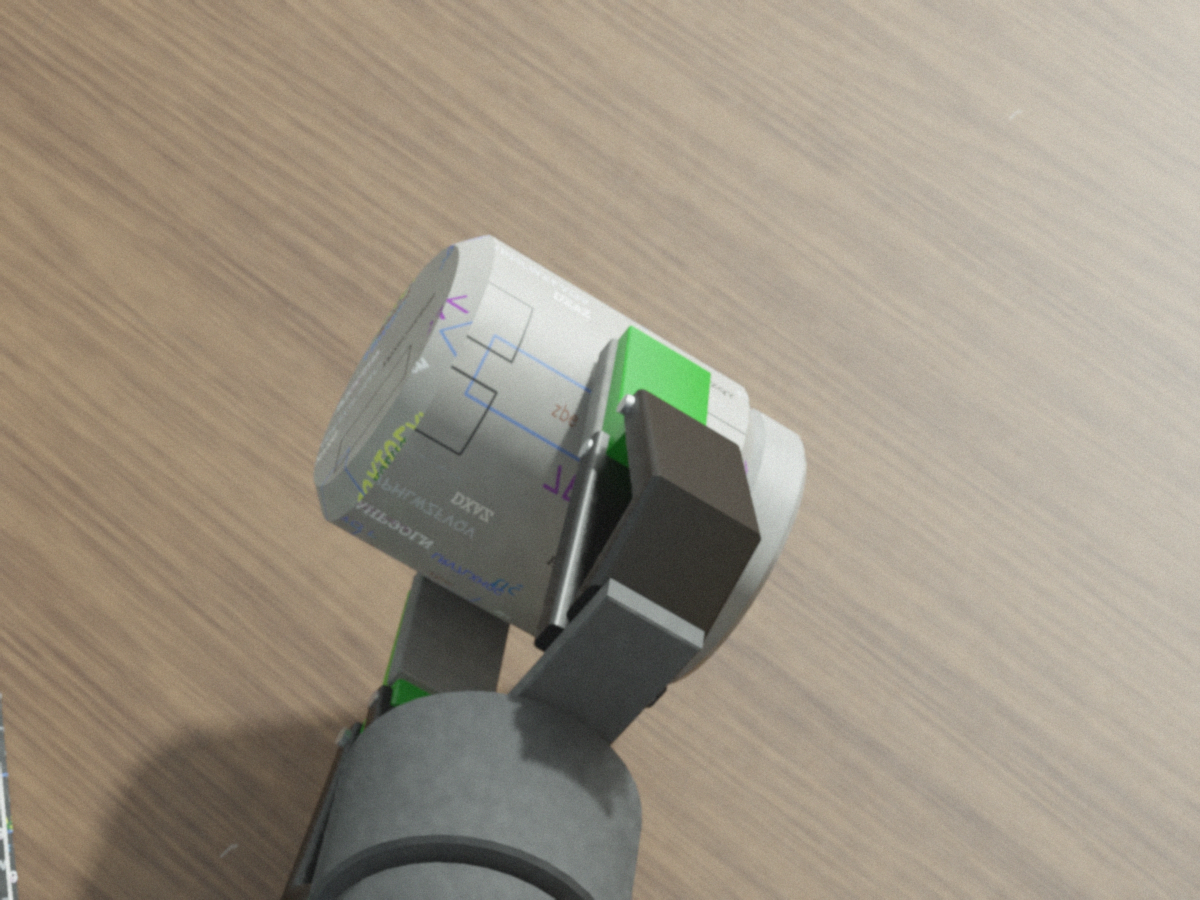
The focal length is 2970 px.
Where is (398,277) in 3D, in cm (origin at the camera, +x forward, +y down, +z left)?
(83.4, -4.8, 5.7)

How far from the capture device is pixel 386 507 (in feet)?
2.198

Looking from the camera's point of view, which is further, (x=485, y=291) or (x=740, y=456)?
(x=485, y=291)

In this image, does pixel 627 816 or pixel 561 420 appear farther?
pixel 561 420

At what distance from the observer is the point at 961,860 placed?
2.411 ft

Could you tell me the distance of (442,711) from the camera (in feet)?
1.940

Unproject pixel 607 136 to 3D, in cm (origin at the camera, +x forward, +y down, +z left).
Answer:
(86.6, -9.1, -0.2)

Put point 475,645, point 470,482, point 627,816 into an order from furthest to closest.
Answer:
point 475,645 → point 470,482 → point 627,816

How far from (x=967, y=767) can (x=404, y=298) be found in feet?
0.608

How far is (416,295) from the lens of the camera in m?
0.703

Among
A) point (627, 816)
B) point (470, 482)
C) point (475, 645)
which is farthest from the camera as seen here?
point (475, 645)

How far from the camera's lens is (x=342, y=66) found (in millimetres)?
879

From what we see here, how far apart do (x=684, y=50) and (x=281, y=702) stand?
0.817 feet

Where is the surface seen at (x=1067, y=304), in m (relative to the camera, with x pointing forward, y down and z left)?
(0.835, -0.041, -0.131)

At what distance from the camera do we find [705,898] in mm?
727

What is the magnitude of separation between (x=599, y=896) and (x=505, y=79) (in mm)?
365

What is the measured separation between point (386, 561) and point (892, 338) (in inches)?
6.19

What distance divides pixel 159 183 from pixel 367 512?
0.699 feet

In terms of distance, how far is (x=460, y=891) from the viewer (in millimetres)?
555

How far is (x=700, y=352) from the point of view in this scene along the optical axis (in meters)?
0.822

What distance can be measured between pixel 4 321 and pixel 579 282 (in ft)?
0.525

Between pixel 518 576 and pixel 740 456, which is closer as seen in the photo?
pixel 740 456

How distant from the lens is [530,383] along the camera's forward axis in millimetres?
664
